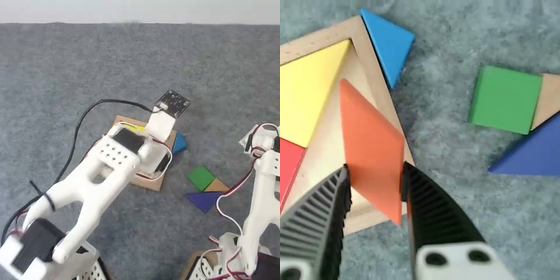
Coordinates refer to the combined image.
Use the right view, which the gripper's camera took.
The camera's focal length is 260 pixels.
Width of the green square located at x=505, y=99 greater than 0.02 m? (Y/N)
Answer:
Y.
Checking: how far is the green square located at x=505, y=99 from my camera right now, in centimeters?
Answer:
15.0 cm.
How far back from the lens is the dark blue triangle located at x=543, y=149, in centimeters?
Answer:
15.6 cm or so.
